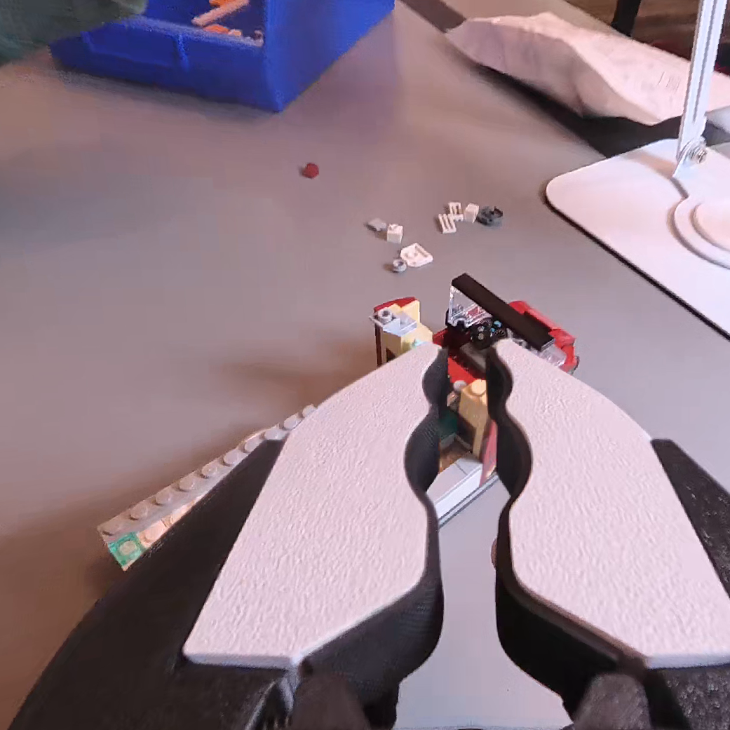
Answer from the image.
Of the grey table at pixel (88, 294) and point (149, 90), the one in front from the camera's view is the grey table at pixel (88, 294).
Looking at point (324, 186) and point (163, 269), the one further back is point (324, 186).
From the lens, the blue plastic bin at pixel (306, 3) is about 43 centimeters away.
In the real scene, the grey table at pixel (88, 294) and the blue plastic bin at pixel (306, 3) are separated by 27 centimeters, point to point.
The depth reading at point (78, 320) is 31 centimeters.
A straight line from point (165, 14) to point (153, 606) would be 63 centimeters long.
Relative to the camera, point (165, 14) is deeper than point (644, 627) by 52 centimeters.
